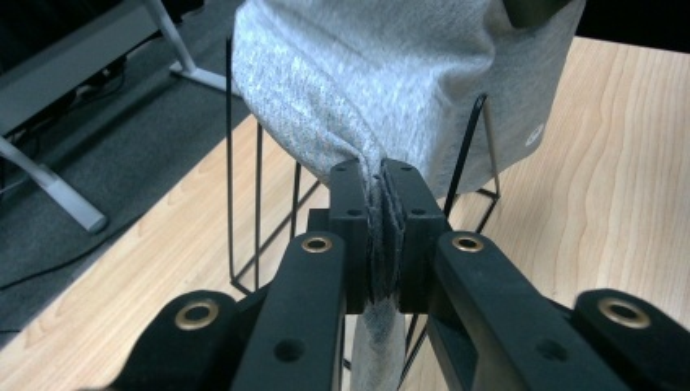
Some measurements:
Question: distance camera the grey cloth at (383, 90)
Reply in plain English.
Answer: Roughly 150 millimeters.

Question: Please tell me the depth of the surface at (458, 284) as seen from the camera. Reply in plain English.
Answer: Somewhere near 66 millimeters.

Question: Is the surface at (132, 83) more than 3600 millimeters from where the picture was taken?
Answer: nope

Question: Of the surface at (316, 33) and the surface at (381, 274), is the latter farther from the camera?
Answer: nope

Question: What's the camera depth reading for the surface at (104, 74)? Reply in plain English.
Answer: Estimated at 1743 millimeters.

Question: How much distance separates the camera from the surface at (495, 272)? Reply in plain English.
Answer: Depth: 66 millimeters.

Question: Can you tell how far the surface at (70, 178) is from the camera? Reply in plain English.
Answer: Looks like 1401 millimeters.

